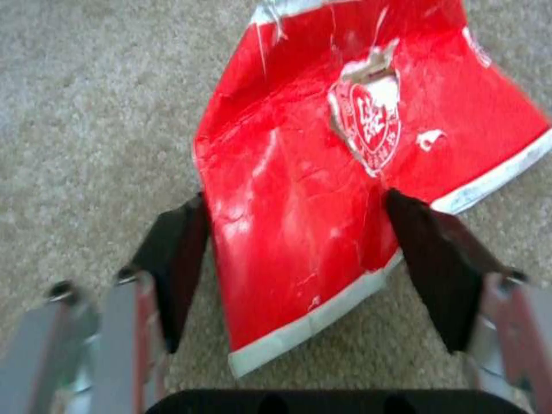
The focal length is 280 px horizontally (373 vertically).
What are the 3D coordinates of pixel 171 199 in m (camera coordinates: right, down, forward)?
(-0.050, -0.003, 0.134)

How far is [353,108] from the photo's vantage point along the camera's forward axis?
0.385ft

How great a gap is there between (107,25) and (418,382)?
22.2cm

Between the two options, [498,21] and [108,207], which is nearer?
[108,207]

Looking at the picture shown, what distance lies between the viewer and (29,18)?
6.98 inches

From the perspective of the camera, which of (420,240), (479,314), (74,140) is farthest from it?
(74,140)

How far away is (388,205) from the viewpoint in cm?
11.4

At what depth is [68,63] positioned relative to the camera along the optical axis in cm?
16.4

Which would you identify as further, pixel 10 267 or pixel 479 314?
pixel 10 267

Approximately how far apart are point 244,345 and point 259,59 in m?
0.082

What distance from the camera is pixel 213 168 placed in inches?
4.47

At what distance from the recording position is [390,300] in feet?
0.391

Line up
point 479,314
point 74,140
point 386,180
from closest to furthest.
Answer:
point 479,314 < point 386,180 < point 74,140

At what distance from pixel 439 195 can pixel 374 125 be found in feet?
0.123

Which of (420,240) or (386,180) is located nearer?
(420,240)

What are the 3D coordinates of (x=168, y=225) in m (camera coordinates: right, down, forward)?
(-0.037, 0.004, 0.094)

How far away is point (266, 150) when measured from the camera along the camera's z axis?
0.369 ft

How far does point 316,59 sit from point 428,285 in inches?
3.01

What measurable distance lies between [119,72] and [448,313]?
18.2 cm

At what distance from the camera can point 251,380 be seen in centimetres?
11.3

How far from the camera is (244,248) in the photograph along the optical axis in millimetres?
108

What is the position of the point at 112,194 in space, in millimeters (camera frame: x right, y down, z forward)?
(-80, -5, 135)

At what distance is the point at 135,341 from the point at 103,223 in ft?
0.284
